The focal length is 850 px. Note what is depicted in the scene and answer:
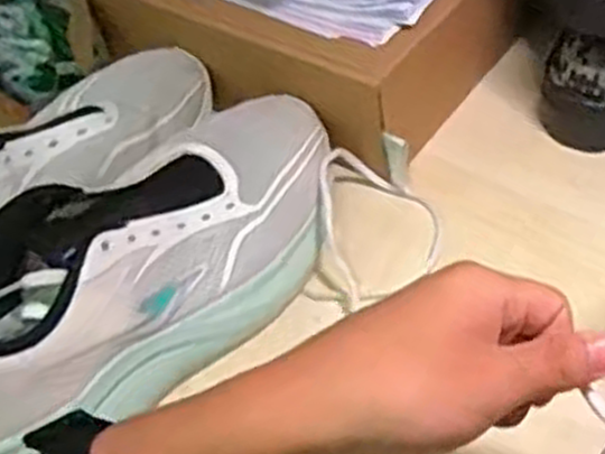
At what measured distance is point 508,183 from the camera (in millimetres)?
545

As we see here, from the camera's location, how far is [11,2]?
0.838 m

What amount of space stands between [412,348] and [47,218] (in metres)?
0.224

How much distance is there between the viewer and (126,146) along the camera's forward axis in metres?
0.528

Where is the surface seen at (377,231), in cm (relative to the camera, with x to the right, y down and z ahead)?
(4.8, 0.2, 52.9)

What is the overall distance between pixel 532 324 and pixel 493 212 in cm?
20.9

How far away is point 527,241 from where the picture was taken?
0.512 meters

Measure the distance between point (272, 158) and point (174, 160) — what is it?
5.6 cm

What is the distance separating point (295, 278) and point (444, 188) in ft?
0.379

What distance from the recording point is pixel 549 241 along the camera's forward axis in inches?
20.13

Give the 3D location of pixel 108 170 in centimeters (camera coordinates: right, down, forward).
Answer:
(-11.0, -3.4, 52.0)

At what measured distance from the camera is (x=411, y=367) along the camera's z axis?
0.298 m

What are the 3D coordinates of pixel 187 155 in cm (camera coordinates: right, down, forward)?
(-6.3, -4.2, 50.1)

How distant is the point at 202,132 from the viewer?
0.528 meters

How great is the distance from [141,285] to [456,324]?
19.1 cm

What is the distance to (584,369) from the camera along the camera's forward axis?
1.021 feet

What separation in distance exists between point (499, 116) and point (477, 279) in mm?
296

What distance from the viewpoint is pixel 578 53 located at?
49.7 cm
